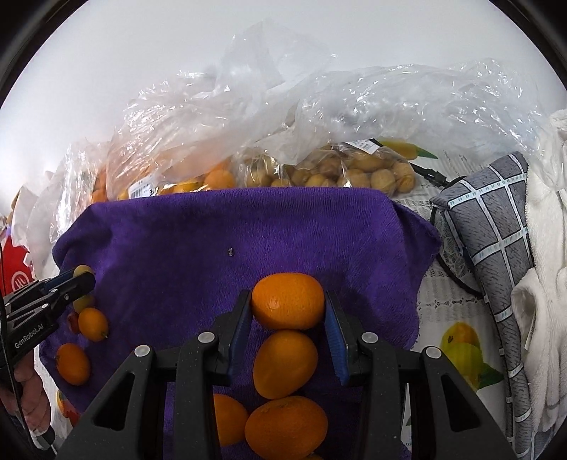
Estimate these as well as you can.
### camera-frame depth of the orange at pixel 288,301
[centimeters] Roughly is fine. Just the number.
10

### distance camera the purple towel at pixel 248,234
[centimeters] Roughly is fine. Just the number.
17

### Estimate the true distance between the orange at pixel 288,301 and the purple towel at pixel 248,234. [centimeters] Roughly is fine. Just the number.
8

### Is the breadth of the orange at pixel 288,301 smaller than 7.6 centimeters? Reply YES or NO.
YES

